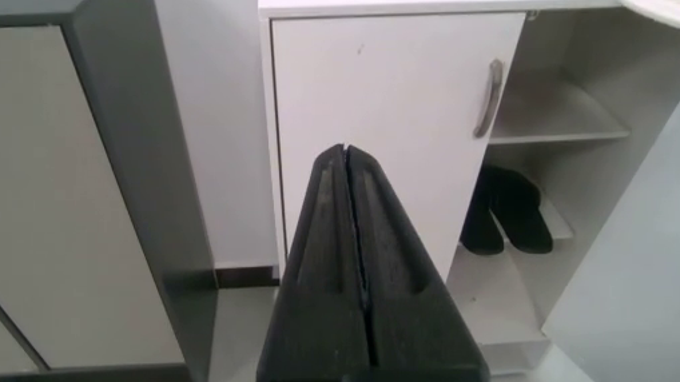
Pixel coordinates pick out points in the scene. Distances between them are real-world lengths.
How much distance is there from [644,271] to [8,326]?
3.288ft

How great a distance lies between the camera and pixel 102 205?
548mm

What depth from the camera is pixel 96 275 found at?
24.94 inches

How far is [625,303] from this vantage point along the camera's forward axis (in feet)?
2.343

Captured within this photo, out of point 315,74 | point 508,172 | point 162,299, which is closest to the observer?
point 315,74

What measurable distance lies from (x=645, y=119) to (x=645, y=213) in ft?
0.436

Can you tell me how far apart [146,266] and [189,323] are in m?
0.243

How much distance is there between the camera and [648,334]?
69.4cm

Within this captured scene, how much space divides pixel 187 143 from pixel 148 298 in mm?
312

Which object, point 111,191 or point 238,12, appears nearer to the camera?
point 111,191

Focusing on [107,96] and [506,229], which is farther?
[506,229]

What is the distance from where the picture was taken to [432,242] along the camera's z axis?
674mm

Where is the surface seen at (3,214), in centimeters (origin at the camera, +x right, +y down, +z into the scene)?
(-43.8, 3.1, 53.7)

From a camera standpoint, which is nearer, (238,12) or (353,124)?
(353,124)

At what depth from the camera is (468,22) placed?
1.494 ft

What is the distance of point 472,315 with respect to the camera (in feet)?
3.028

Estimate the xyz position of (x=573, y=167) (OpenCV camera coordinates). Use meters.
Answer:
(0.410, -0.042, 0.793)

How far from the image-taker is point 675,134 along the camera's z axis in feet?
1.951

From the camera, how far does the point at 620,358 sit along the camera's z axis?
0.755m

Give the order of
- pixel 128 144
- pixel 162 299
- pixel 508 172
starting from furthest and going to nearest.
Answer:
pixel 508 172 → pixel 162 299 → pixel 128 144

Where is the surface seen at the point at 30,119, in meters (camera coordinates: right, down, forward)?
(-0.344, -0.079, 0.458)

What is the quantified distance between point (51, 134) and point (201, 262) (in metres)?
0.528

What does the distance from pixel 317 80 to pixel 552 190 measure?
58.5 centimetres
